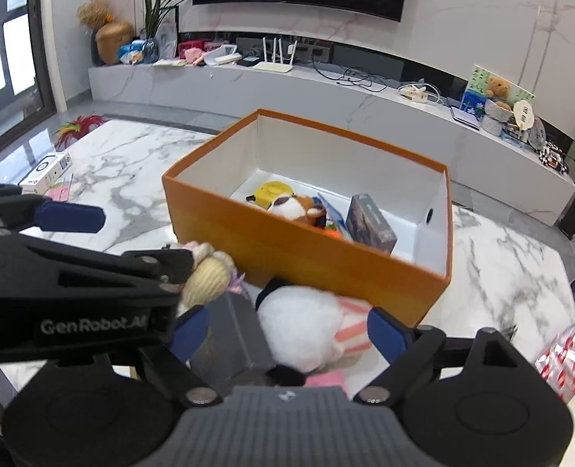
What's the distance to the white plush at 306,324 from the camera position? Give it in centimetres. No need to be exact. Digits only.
24
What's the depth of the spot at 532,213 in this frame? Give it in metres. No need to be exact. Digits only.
1.21
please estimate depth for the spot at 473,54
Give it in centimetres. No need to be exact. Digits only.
107
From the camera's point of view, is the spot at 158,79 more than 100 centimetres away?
yes
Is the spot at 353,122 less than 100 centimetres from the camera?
no
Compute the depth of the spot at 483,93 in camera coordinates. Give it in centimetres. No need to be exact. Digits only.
116
